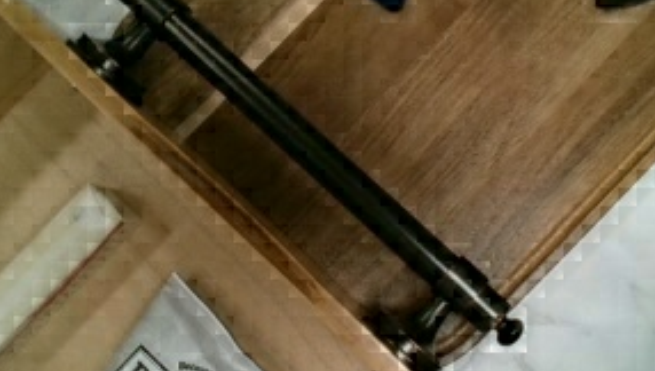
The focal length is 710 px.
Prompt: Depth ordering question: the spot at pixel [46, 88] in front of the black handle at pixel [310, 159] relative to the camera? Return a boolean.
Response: False

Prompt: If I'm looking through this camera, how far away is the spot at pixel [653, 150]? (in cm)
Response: Estimated at 42.8cm.

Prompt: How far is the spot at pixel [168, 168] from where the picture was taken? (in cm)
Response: Somewhere near 36.1cm.

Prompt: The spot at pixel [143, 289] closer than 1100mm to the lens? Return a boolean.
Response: True

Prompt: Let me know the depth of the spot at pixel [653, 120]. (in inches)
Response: That's 16.9in.

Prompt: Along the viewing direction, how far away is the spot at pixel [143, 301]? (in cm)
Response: Depth: 43.4cm.

